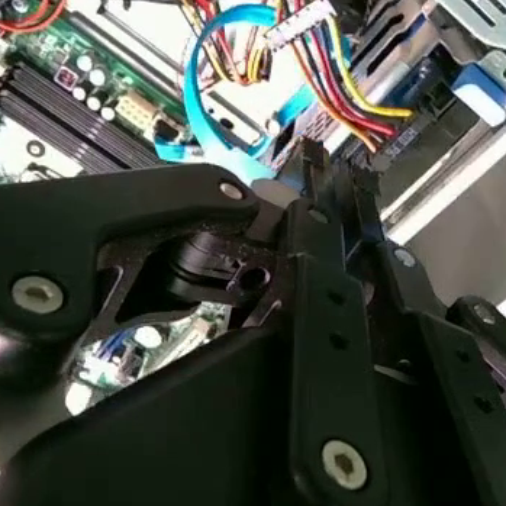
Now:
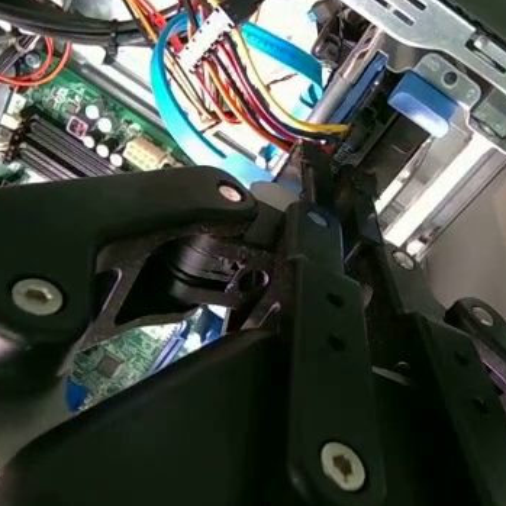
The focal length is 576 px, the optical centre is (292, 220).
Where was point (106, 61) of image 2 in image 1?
[99, 11]
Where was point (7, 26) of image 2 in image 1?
out of view
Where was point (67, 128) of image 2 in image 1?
[55, 78]
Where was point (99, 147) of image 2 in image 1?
[90, 99]
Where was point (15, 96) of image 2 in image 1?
out of view
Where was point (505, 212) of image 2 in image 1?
[487, 182]
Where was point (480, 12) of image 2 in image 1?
out of view
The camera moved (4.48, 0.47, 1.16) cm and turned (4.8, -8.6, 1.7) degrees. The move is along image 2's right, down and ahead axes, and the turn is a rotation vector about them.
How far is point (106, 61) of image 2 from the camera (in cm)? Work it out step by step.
Match in image 1: (99, 11)
Lens distortion: small
Without the rotation = (99, 11) rotated by (-4.8, 8.6, -1.7) degrees = (190, 75)
Disparity in x = 190 − 106 = 84 px
Pixels from centre = 190 − 292 = -102 px
Depth = (focal length × move right − pixels from centre × move ahead) / disparity = (576 × 4.48 − (-102) × 1.16) / 84 = (2580.48 − (-118.32)) / 84 = 2698.8 / 84 = 32.1 cm
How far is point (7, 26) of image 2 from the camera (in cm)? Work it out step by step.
Match in image 1: out of view, so can't triangulate
Depth by eye ≈ 26.8 cm
